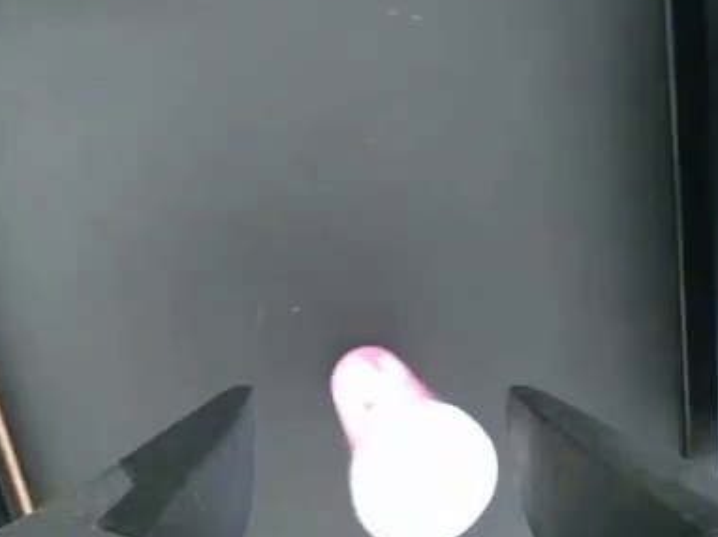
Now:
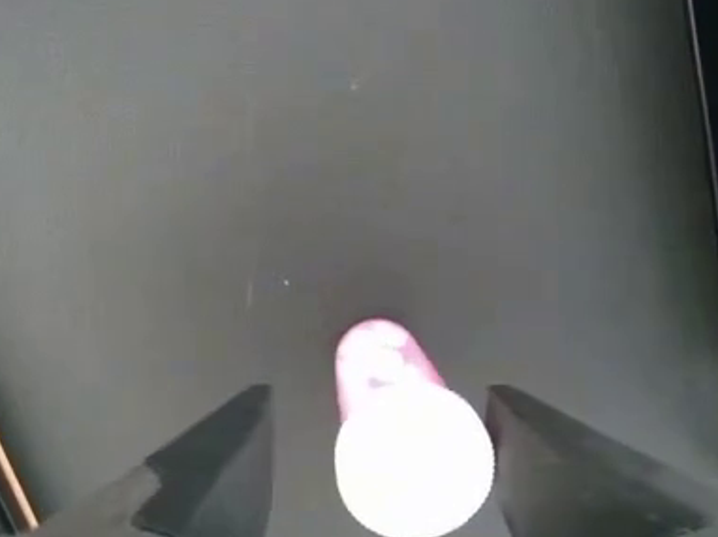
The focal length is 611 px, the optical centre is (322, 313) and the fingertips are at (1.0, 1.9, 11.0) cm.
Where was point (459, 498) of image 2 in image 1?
[460, 507]
